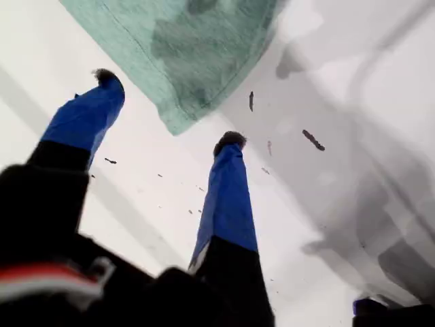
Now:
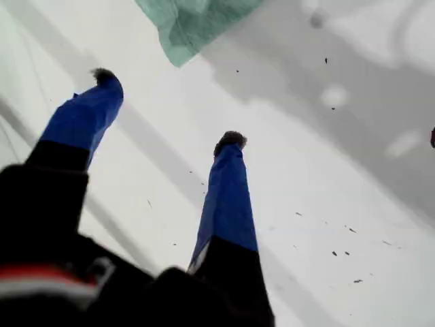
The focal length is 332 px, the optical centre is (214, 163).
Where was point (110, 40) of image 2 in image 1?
out of view
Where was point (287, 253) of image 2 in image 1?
[159, 211]
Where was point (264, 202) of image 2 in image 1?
[135, 162]
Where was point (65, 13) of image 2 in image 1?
out of view
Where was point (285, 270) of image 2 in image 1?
[159, 227]
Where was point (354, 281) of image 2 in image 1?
hidden
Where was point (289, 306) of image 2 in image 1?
[165, 262]
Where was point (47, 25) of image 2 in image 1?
out of view
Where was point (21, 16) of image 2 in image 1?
out of view
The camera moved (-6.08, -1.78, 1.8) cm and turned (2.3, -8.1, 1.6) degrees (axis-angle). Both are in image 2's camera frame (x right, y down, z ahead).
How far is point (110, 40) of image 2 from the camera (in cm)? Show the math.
Match in image 1: out of view, so can't triangulate
Depth ≈ 25.3 cm
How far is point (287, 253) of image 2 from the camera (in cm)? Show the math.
Match in image 1: (159, 211)
Lens distortion: small
Without the rotation = (159, 211) rotated by (-2.3, 8.1, -1.6) degrees = (208, 225)
Shift in x = 208 − 287 = -79 px
Pixels from centre = 208 − 214 = -6 px
Depth = (focal length × move right − pixels from centre × move ahead) / shift = (332 × (-6.08) − (-6) × 1.8) / (-79) = (-2018.56 − (-10.8)) / (-79) = -2007.76 / (-79) = 25.4 cm
